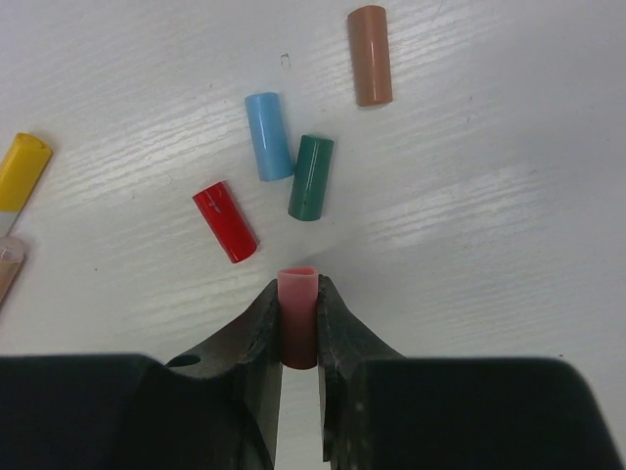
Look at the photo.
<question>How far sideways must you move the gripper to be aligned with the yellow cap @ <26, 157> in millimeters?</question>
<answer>Left 101mm.</answer>
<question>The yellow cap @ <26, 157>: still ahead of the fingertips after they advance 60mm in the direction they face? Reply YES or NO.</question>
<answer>NO.</answer>
